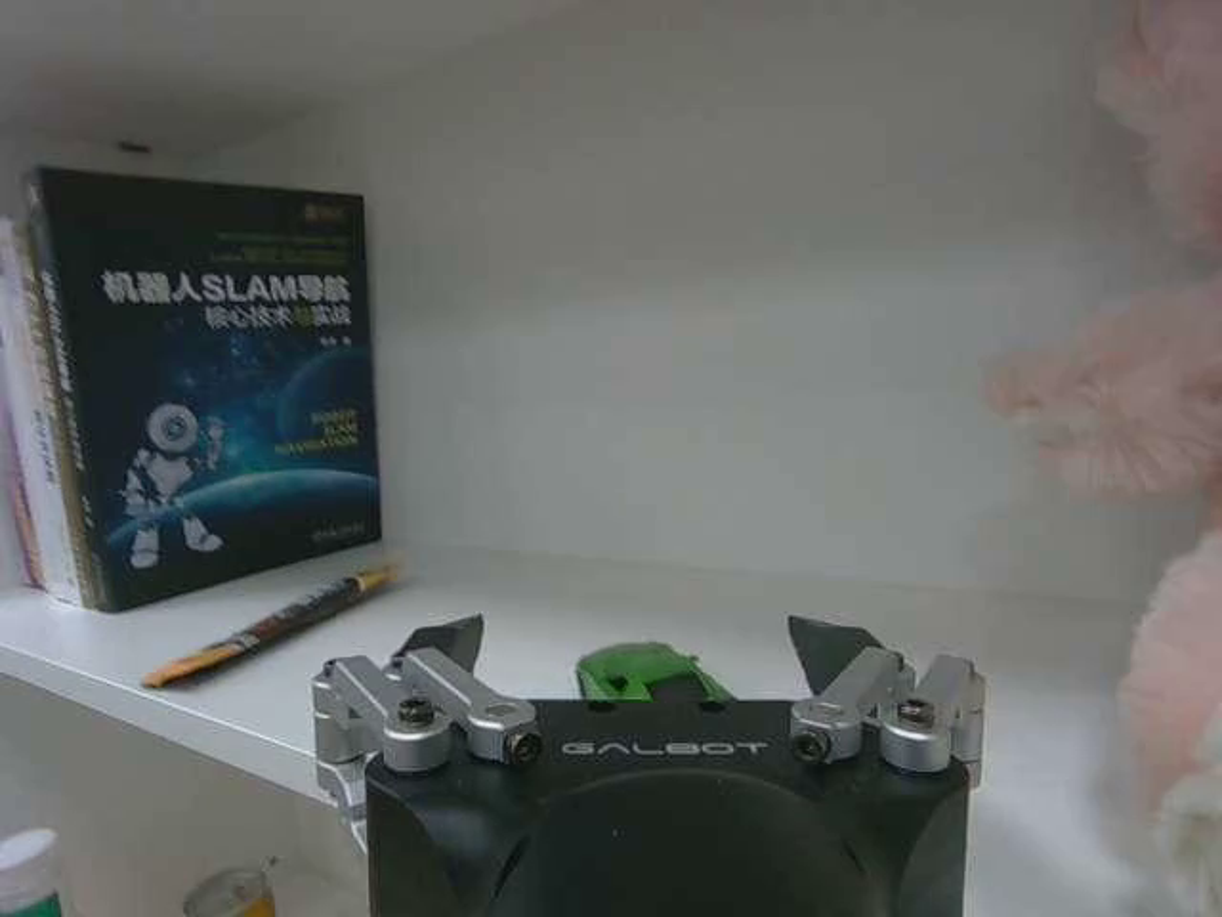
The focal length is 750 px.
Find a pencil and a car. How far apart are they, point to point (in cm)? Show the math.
Pencil: at (277, 623), depth: about 37.4 cm
Car: at (646, 673), depth: about 25.8 cm
Gap across the image: about 17.8 cm
Depth gap = 37.4 - 25.8 = 11.6 cm
Distance = sqrt(gap across the image^2 + depth gap^2) = sqrt(17.8^2 + 11.6^2) = 21.2 cm
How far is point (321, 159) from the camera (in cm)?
54.6
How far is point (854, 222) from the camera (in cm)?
35.5
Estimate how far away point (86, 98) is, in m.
0.49
